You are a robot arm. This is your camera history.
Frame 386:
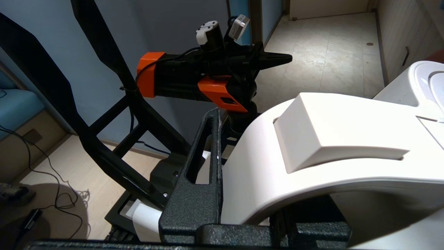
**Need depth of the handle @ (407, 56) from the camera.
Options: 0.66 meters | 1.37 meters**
1.37 meters

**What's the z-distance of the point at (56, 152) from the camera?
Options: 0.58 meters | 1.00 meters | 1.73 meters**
1.73 meters

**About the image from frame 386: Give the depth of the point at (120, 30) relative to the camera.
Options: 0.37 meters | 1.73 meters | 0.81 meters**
0.81 meters

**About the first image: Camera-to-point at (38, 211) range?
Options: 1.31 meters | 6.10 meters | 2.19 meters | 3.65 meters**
1.31 meters

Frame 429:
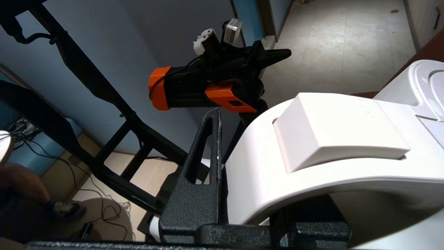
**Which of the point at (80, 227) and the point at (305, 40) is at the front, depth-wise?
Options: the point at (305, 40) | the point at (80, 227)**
the point at (80, 227)

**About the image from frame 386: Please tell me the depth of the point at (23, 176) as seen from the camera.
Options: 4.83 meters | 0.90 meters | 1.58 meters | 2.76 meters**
1.58 meters

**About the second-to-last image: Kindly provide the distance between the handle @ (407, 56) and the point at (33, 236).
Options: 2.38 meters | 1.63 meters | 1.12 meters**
2.38 meters

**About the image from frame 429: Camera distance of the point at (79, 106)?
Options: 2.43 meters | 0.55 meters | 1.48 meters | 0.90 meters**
1.48 meters

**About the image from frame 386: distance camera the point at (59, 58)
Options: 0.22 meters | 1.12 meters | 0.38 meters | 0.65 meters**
1.12 meters

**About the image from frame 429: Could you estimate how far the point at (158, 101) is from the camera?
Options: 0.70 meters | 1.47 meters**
0.70 meters

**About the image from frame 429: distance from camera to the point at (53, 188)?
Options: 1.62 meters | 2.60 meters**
1.62 meters

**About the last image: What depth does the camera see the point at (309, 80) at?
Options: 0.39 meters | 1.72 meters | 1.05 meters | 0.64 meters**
1.72 meters

